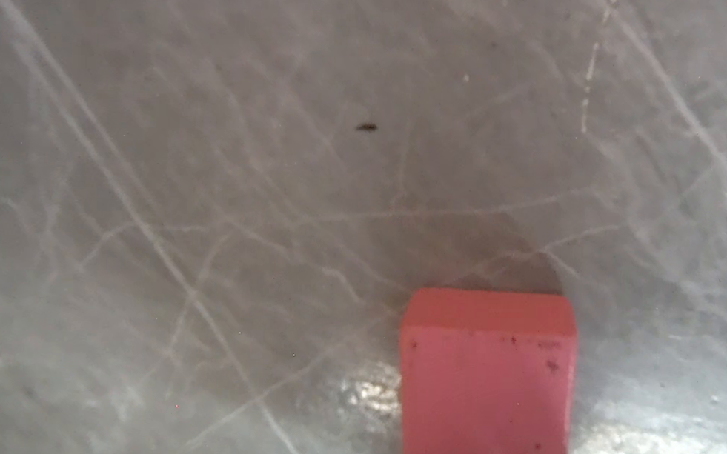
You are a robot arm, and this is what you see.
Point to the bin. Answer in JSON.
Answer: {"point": null}
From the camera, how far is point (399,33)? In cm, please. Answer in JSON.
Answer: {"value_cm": 8.3}
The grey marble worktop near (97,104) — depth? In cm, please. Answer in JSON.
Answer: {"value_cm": 10.2}
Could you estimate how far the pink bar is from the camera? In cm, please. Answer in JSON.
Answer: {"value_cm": 8.0}
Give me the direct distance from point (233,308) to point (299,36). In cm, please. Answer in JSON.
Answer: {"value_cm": 5.0}
